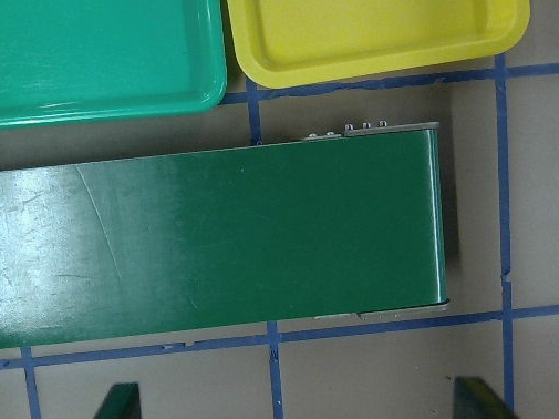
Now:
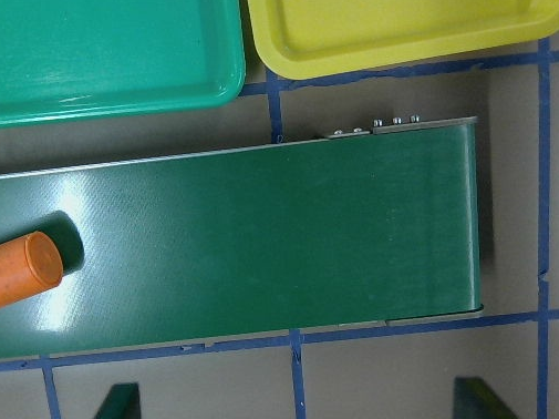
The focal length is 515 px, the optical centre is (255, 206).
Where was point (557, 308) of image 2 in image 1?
[520, 308]
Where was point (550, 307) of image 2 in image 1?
[514, 307]
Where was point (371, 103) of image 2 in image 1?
[343, 112]
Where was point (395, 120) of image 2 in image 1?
[365, 124]
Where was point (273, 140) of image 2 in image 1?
[253, 144]
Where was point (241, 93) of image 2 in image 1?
[223, 101]
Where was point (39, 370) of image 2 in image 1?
[21, 370]
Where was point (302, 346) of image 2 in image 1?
[279, 345]
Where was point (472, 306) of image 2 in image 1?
[438, 298]
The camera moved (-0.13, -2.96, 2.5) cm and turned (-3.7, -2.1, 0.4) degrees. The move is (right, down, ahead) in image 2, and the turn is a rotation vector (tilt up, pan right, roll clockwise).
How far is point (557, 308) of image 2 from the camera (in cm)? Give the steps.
Match in image 1: (520, 308)
Lens distortion: small
Without the rotation = (520, 308) rotated by (3.7, 2.1, -0.4) degrees = (542, 274)
Parallax in y = 274 - 308 = -34 px
Pixels from centre = 274 - 206 = 68 px
Depth = (focal length * move down - pixels from centre * move ahead) / parallax = (515 * (-2.96) - 68 * 2.5) / (-34) = (-1524.4 - 170) / (-34) = -1694.4 / (-34) = 49.8 cm
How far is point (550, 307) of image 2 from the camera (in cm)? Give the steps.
Match in image 1: (514, 307)
Lens distortion: small
Without the rotation = (514, 307) rotated by (3.7, 2.1, -0.4) degrees = (536, 273)
Parallax in y = 273 - 307 = -34 px
Pixels from centre = 273 - 206 = 67 px
Depth = (focal length * move down - pixels from centre * move ahead) / parallax = (515 * (-2.96) - 67 * 2.5) / (-34) = (-1524.4 - 167.5) / (-34) = -1691.9 / (-34) = 49.8 cm
